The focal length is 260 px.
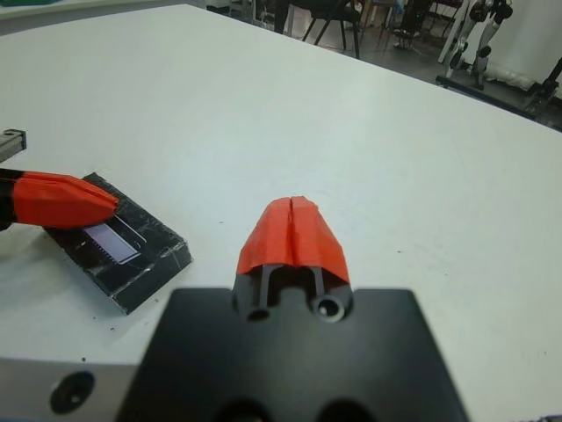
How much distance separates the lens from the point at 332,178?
0.876 ft

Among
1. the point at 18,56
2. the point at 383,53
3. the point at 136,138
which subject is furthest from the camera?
the point at 383,53

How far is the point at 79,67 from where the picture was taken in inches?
15.78

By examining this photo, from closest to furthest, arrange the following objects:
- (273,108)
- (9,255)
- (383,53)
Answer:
(9,255), (273,108), (383,53)

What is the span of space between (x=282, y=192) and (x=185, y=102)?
0.21 m

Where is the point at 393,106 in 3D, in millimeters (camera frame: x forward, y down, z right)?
(391, -180, 156)

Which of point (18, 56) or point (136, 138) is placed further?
point (18, 56)

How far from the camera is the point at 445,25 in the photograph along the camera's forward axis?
119.50 inches

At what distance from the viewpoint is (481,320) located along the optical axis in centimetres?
17.8

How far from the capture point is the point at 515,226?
242 mm

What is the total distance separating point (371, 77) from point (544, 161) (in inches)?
11.48

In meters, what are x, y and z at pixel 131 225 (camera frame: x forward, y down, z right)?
(0.178, -0.001, -0.108)

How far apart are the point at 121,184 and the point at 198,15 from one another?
673 mm

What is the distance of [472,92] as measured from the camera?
195.5 centimetres

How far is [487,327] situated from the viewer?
0.17 meters

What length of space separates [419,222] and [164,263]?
0.21 metres

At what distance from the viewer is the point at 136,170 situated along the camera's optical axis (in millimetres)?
251

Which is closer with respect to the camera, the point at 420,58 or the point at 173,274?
the point at 173,274

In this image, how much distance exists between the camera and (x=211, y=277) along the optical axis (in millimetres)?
184

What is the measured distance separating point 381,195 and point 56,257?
27.0 cm

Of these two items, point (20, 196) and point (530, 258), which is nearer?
point (20, 196)

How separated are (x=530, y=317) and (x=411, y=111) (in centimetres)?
31.2

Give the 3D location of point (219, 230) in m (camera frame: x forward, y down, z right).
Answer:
(0.211, 0.003, -0.057)
